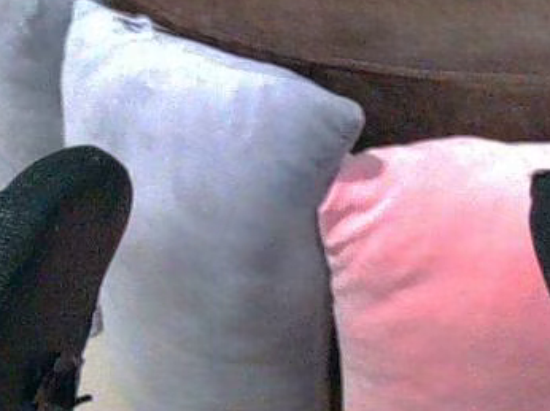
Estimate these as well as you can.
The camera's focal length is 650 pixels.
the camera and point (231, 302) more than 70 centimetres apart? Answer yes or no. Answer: no
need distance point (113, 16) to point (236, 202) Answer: 18.7 centimetres
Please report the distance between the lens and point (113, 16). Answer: 46.5 centimetres
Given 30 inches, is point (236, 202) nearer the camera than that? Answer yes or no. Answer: yes
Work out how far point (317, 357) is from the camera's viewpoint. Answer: 46.8 centimetres
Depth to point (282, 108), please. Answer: 37.1 centimetres
